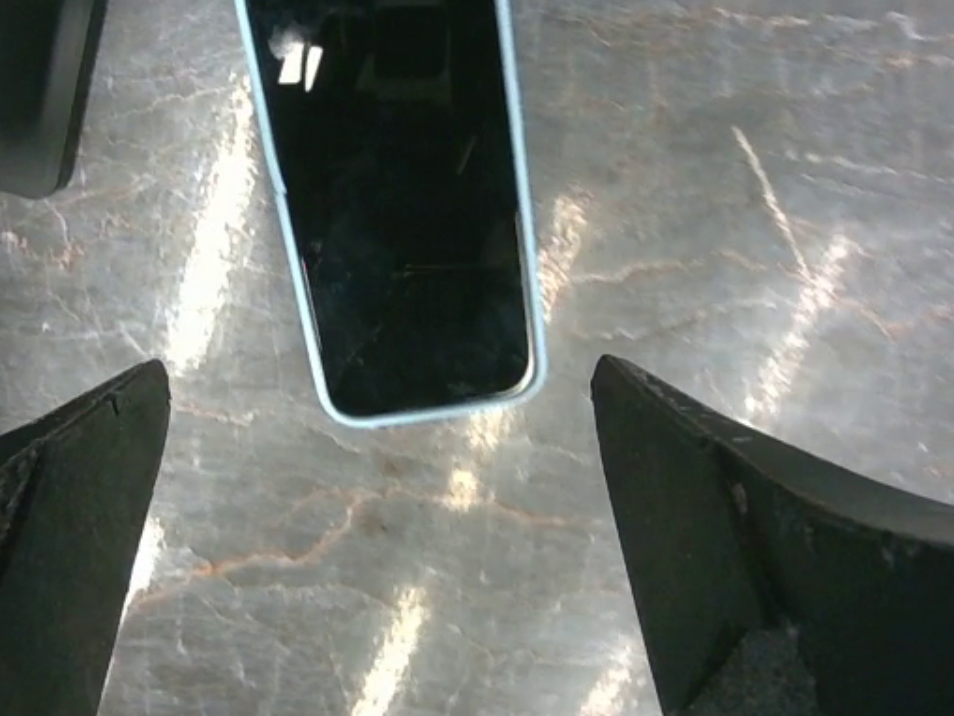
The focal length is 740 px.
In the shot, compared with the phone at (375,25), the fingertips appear lower.
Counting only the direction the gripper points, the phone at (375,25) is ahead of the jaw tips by 0.105 m.
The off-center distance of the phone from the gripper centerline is 0.002 m to the left.
